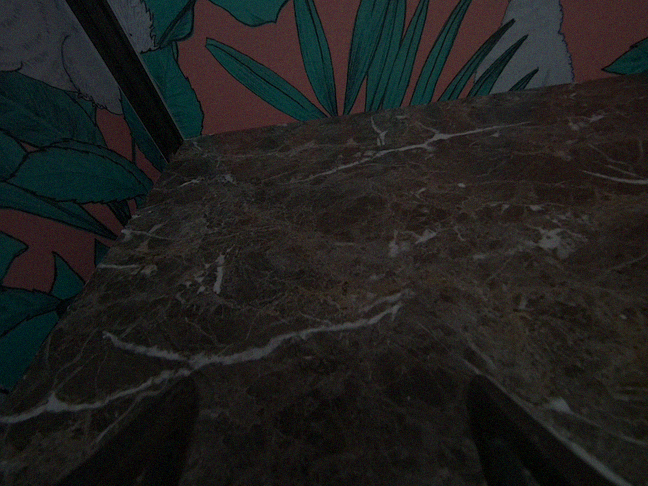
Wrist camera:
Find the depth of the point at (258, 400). 6.6 inches
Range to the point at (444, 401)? 5.8 inches
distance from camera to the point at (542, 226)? 8.2 inches
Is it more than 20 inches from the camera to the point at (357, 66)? No
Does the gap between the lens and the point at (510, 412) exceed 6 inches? No
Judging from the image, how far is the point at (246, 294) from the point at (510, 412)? 7.1 inches
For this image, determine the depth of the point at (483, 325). 6.7 inches
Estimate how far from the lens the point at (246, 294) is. 8.5 inches
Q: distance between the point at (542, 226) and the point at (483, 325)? 4.0 inches
